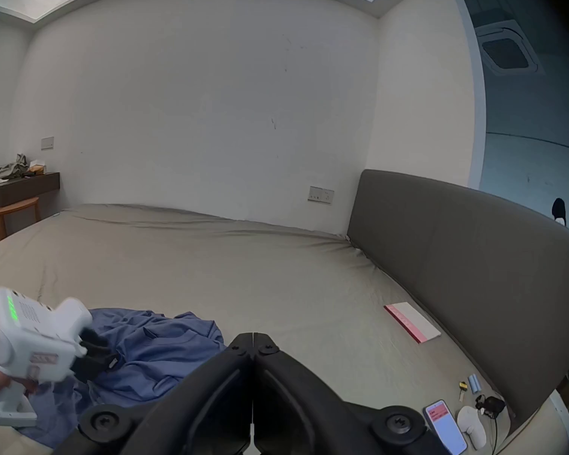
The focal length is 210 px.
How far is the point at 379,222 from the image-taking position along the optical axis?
3.793 ft

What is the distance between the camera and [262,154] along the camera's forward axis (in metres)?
1.297

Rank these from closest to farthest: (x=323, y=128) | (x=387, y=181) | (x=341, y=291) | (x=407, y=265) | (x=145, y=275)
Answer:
(x=145, y=275) → (x=341, y=291) → (x=407, y=265) → (x=387, y=181) → (x=323, y=128)

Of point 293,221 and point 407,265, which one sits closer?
point 407,265

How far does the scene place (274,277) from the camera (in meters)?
0.767

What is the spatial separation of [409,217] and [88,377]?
1.196 m

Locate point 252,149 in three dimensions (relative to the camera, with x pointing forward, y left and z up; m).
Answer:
(1.278, 0.192, 0.490)

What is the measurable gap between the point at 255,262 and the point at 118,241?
24.30 inches

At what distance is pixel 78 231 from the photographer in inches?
27.87

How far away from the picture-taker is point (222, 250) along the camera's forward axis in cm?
89.4

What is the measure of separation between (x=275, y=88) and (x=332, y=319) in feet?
4.305

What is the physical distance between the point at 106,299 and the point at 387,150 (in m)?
1.546

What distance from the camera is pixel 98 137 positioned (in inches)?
39.78

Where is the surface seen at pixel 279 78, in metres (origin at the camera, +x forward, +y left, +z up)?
(1.168, 0.001, 0.961)

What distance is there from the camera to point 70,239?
0.616 metres

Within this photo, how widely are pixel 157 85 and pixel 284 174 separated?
1041mm

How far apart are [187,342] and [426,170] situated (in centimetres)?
116.9

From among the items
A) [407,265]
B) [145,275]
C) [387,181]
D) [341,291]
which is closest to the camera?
[145,275]

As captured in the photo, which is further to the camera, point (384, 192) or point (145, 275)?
point (384, 192)

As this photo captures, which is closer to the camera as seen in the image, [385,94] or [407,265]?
[407,265]

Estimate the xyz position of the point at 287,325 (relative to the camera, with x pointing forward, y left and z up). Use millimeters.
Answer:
(534, -14, -263)

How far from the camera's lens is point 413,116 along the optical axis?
0.973 m

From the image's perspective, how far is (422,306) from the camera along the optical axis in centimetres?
74.6
